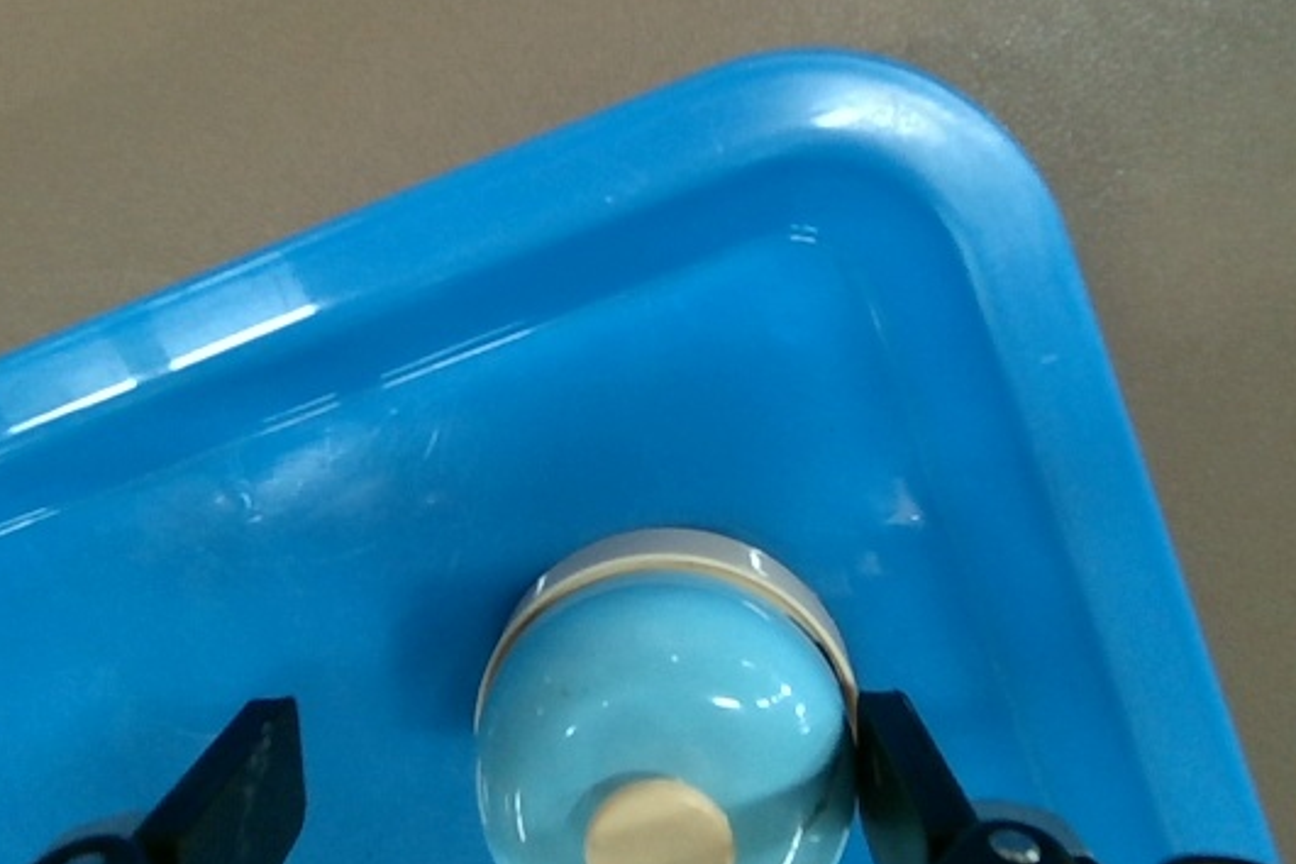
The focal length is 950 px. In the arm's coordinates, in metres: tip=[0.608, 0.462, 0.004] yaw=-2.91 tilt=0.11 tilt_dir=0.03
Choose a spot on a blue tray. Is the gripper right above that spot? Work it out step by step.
Blue tray: at (767, 303)
Going straight down, the gripper lands at: (577, 711)
Offset right in the picture ≈ 0.033 m
Offset up in the picture ≈ 0.070 m
Picture right, in the arm's axes = (cos(yaw), sin(yaw)) = (cos(-2.91), sin(-2.91)) = (-0.973, -0.230)
Picture up, in the arm's axes = (-sin(yaw), cos(yaw)) = (0.230, -0.973)
Move = offset right * picture right + offset up * picture up = 0.033 * (-0.973, -0.230) + 0.070 * (0.230, -0.973) = (-0.016, -0.076) m
Target = tip + move = (0.608, 0.462) + (-0.016, -0.076) = (0.592, 0.386) m
Length of the move = sqrt((-0.016)^2 + (-0.076)^2) = 0.078 m
Lined up (within 0.02 m)? 0.078 >= 0.02, so no
